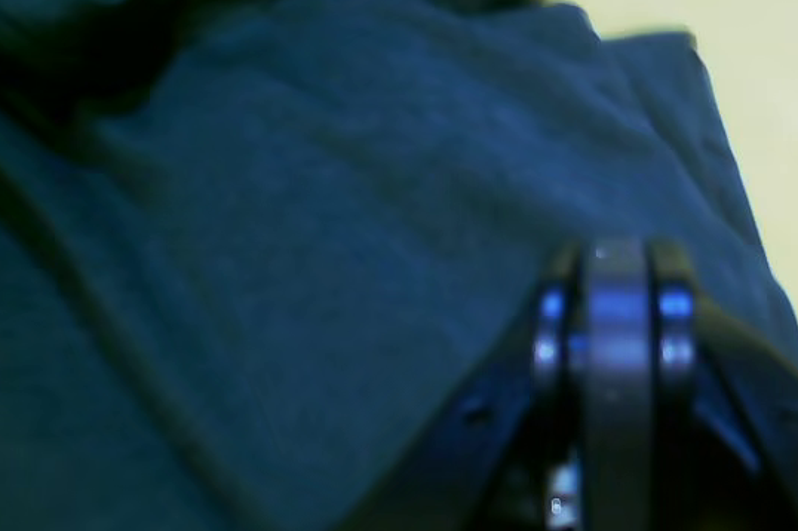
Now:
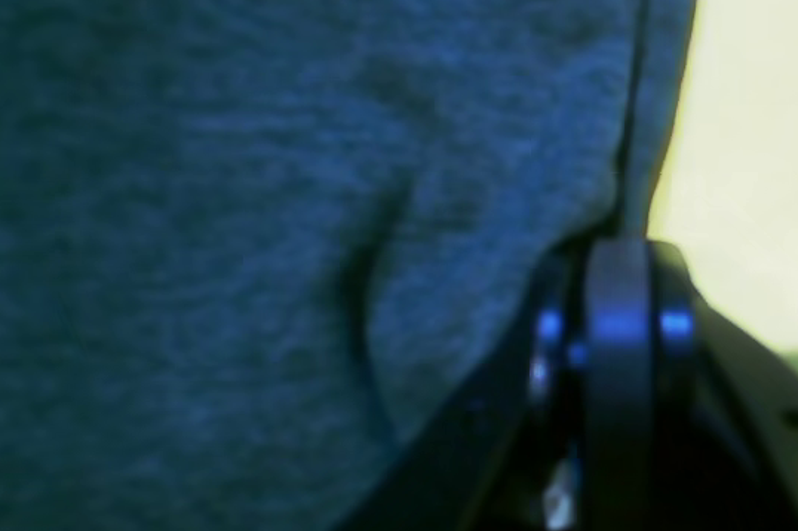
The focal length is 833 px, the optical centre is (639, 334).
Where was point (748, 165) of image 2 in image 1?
out of view
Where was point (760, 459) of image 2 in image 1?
on the gripper
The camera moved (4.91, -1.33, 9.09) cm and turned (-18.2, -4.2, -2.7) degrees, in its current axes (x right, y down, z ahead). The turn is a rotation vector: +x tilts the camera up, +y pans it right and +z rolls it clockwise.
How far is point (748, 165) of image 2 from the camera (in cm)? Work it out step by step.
Match in image 1: out of view, so can't triangulate
Estimated depth ~ 12.9 cm
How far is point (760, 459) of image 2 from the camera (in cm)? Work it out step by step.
Match in image 1: it moves with the camera, so can't triangulate
Estimated depth ~ 8.1 cm
